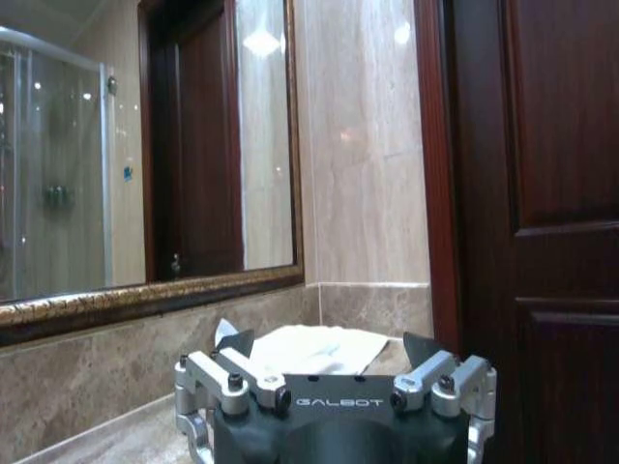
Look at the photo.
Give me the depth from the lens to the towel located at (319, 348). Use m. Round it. ~0.73 meters
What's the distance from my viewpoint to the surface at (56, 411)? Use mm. ~485 millimeters
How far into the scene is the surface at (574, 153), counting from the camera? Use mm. ~764 millimeters
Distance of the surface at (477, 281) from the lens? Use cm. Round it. ~89 centimeters
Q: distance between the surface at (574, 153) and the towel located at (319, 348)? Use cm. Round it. ~71 centimeters
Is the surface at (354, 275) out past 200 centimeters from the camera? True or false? false
